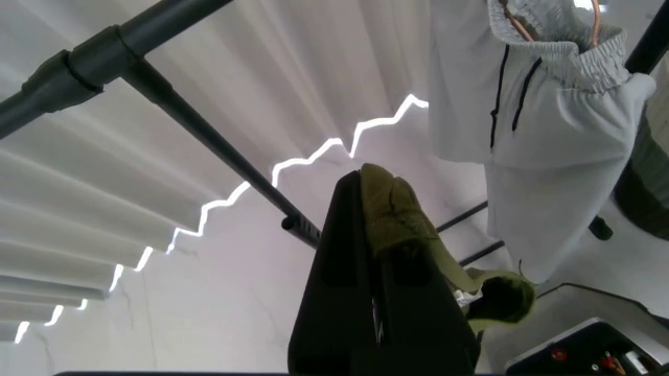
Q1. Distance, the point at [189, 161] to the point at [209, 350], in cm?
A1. ~74.0 centimetres

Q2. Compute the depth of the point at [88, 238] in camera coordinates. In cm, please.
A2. ~130.2 centimetres

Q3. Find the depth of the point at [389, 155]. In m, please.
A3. ~1.433 metres

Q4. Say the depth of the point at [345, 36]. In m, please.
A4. ~1.076 metres

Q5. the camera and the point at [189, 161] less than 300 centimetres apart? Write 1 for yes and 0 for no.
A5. 1

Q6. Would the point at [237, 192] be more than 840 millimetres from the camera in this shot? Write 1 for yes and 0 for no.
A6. 1

